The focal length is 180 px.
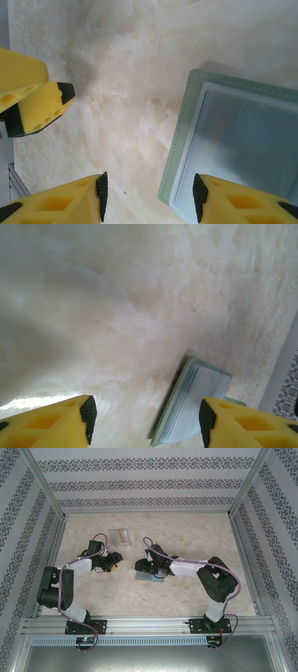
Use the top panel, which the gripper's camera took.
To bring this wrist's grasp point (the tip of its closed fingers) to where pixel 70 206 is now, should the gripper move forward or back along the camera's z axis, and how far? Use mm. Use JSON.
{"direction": "back", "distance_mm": 32}

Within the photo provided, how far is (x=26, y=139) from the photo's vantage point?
1.331ft

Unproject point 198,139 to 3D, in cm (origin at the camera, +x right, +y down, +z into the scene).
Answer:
(3.1, 1.6, 11.4)

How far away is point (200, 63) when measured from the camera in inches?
4.83

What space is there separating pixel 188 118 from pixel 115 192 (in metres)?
0.130

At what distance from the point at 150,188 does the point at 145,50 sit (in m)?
0.120

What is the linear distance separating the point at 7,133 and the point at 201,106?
18.1 centimetres

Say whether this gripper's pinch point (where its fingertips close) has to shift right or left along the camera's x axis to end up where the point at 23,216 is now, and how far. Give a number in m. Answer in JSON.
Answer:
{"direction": "left", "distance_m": 0.040}

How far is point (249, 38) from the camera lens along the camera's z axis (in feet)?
0.334

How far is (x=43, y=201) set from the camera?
0.066m

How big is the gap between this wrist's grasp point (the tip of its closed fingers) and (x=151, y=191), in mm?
76

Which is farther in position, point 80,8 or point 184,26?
point 80,8

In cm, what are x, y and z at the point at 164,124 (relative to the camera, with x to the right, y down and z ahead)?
(1.2, 0.8, 14.7)

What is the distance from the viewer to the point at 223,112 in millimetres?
102

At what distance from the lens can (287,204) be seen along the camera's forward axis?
0.062 m

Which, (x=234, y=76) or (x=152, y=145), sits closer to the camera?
(x=234, y=76)

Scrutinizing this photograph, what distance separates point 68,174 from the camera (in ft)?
0.899

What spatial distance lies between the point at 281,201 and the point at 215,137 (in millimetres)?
47

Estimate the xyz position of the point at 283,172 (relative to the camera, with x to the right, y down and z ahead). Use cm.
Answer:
(6.4, 2.8, 8.6)

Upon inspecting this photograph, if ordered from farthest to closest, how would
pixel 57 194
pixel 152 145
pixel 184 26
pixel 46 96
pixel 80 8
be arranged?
pixel 80 8 > pixel 46 96 > pixel 152 145 > pixel 184 26 > pixel 57 194

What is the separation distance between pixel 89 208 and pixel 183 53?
0.110 m

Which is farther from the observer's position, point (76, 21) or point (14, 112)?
point (76, 21)

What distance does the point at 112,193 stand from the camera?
0.666 ft

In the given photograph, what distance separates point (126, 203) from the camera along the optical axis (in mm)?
187

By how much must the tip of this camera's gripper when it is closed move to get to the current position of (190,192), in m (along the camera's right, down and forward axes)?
(0.027, 0.017, 0.028)

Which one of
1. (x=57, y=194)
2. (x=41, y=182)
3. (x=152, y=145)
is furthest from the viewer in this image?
(x=41, y=182)

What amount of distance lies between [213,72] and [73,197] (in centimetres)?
10.3
